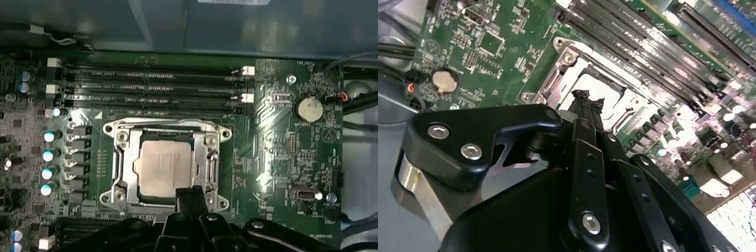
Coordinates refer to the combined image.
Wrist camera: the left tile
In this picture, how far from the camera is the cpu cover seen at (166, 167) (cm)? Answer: ~20.3 cm
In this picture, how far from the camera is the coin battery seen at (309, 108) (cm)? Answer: ~20.8 cm
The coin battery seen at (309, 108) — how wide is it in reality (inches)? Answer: ~0.9 in
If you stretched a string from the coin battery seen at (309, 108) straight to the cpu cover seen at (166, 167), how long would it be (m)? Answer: ~0.122 m
